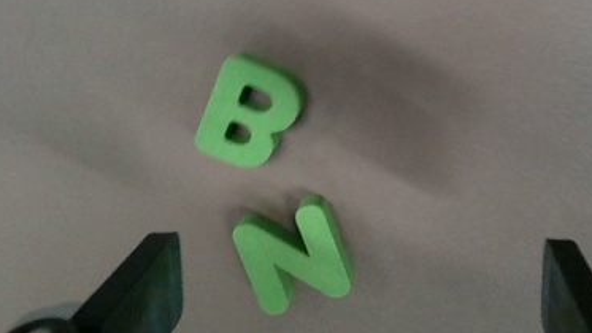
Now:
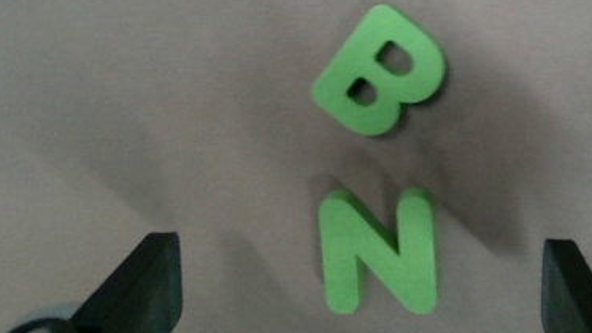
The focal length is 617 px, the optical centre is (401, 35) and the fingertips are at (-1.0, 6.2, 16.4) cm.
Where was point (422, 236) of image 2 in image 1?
[322, 236]
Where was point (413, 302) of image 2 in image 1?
[332, 289]
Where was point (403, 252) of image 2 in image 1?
[311, 253]
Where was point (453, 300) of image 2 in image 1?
[368, 276]
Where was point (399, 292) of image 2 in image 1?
[318, 285]
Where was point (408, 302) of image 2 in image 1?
[328, 290]
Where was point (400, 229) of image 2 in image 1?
[303, 235]
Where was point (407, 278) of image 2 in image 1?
[320, 272]
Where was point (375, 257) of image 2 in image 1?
[290, 262]
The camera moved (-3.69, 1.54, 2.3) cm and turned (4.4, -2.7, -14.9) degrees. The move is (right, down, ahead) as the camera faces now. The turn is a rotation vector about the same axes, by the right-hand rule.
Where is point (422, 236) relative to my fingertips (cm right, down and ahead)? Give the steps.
In image 1: (322, 236)
Lens distortion: small
With the camera's turn undone = (322, 236) rotated by (-4.4, 2.7, 14.9) degrees = (293, 264)
Parallax in x = 293 - 422 = -129 px
Pixels from centre = 293 - 401 = -108 px
Depth = (focal length * move right - pixels from centre * move ahead) / parallax = (617 * (-3.69) - (-108) * 2.3) / (-129) = (-2276.73 - (-248.4)) / (-129) = -2028.33 / (-129) = 15.7 cm
Right of the camera = (x - centre x) * depth / focal length = (422 - 401) * 15.7 / 617 = 0.5 cm
Down from the camera = (y - centre y) * depth / focal length = (236 - 35) * 15.7 / 617 = 5.1 cm
Offset = (right, down, depth) - fingertips = (0.5, 5.1, 15.7) - (-1.0, 6.2, 16.4) = (1.5, -1.1, -0.7) cm
Between the fingers? maybe
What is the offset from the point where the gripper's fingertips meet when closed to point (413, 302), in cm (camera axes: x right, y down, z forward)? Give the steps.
In image 1: (332, 289)
Lens distortion: small
With the camera's turn undone = (332, 289) rotated by (-4.4, 2.7, 14.9) degrees = (288, 320)
Parallax in x = 288 - 413 = -125 px
Pixels from centre = 288 - 401 = -113 px
Depth = (focal length * move right - pixels from centre * move ahead) / parallax = (617 * (-3.69) - (-113) * 2.3) / (-125) = (-2276.73 - (-259.9)) / (-125) = -2016.83 / (-125) = 16.1 cm
Right of the camera = (x - centre x) * depth / focal length = (413 - 401) * 16.1 / 617 = 0.3 cm
Down from the camera = (y - centre y) * depth / focal length = (302 - 35) * 16.1 / 617 = 7.0 cm
Offset = (right, down, depth) - fingertips = (0.3, 7.0, 16.1) - (-1.0, 6.2, 16.4) = (1.3, 0.8, -0.3) cm
Between the fingers? yes
